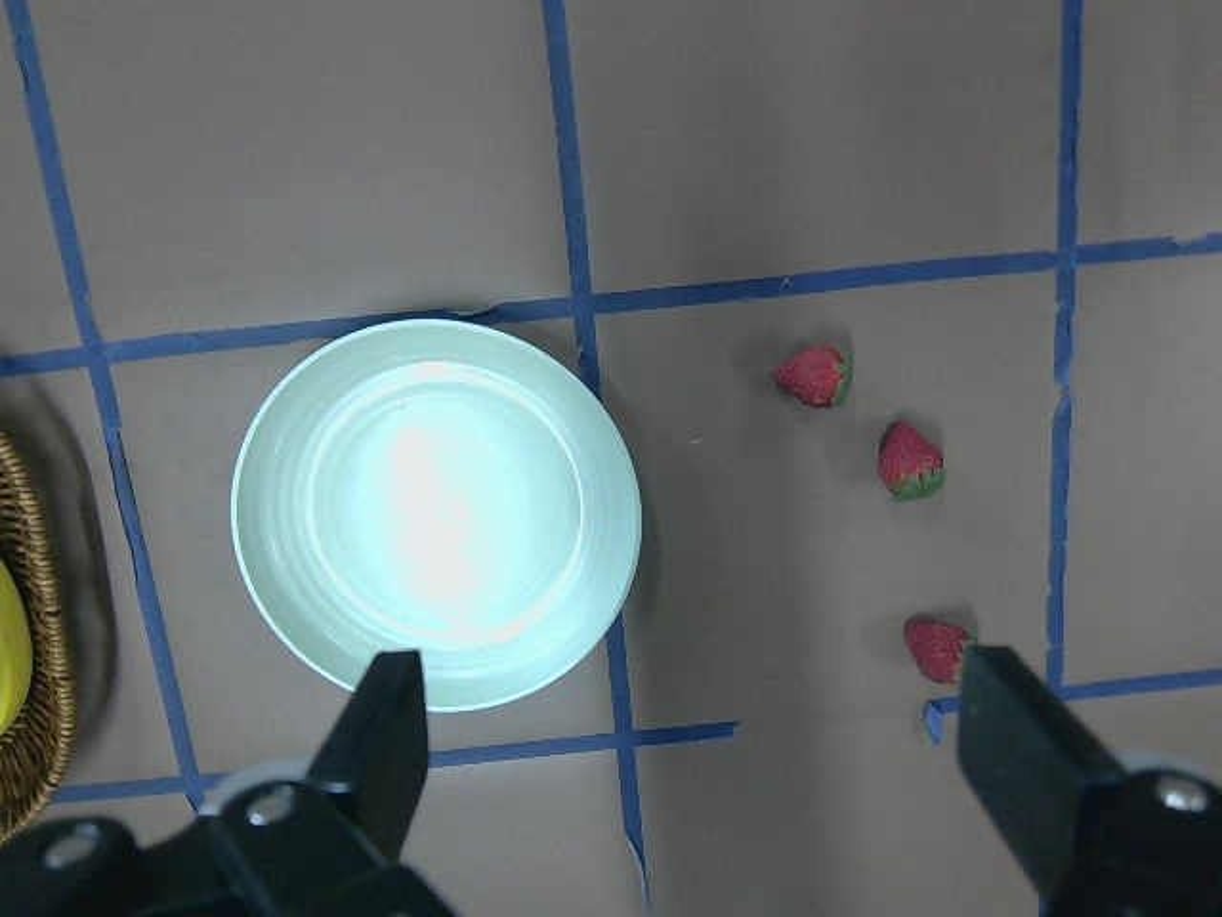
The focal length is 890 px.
I'm about to grab the strawberry at (x=816, y=373). How wide is it?
a) 11.9cm
b) 1.6cm
c) 3.1cm
d) 6.1cm
c
Next, the distance between the plate at (x=434, y=497) and the strawberry at (x=816, y=373).
a) 3.6cm
b) 6.4cm
c) 19.8cm
d) 11.2cm
c
